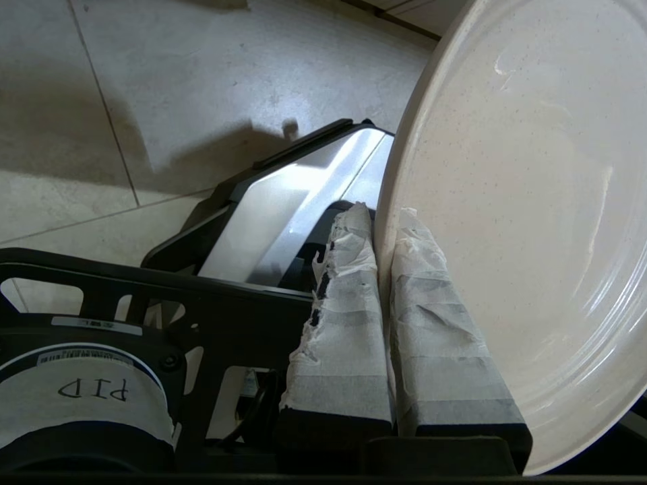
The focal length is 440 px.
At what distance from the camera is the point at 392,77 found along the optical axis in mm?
740

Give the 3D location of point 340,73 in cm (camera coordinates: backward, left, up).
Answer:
(-70.7, -2.9, 27.1)

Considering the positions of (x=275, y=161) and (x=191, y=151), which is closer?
(x=275, y=161)

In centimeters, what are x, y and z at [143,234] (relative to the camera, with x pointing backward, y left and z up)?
(-65.4, 26.3, 1.2)

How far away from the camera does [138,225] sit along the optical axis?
649mm

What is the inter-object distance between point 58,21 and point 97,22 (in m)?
0.04

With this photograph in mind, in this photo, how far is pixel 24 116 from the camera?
570 millimetres

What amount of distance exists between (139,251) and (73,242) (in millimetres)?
85

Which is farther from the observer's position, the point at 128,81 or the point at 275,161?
the point at 128,81

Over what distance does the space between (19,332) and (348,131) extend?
1.201 ft

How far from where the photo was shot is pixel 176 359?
24.4cm

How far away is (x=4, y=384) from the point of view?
0.626 feet

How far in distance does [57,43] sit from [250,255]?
1.234ft

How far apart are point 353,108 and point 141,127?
328 mm

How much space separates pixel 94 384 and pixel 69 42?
53.7 cm

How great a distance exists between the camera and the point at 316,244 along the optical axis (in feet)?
1.67

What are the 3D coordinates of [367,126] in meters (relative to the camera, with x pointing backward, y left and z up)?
(-0.493, -0.050, 0.130)

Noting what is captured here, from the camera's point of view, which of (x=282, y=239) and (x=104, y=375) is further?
(x=282, y=239)

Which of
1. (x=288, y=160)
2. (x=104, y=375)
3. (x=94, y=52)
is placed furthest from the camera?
(x=94, y=52)

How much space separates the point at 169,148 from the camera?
2.107 feet

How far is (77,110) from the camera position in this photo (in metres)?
0.59

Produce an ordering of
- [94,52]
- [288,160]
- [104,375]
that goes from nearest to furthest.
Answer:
[104,375], [288,160], [94,52]

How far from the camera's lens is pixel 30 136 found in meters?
0.58
